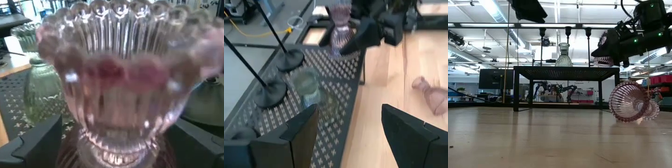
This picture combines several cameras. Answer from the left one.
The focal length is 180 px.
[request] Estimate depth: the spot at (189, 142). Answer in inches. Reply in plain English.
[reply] The camera sees the spot at (189, 142) at a depth of 3.1 inches.
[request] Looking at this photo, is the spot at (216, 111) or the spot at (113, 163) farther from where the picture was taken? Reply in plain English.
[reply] When the spot at (216, 111) and the spot at (113, 163) are compared by camera distance, the farther is the spot at (216, 111).
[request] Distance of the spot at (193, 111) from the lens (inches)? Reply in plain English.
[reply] The image puts the spot at (193, 111) at a depth of 6.7 inches.
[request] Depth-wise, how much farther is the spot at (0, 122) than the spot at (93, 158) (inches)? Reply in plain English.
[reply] The depth offset of the spot at (0, 122) relative to the spot at (93, 158) is 12.8 inches.
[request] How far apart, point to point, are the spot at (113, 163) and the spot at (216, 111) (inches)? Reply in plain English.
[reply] The direct distance between the spot at (113, 163) and the spot at (216, 111) works out to 4.6 inches.
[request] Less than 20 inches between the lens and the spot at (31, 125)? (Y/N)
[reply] Y
